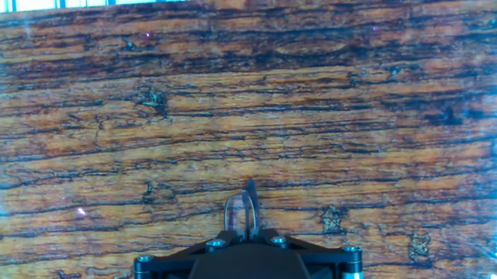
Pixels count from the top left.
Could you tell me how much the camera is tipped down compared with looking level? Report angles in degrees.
84°
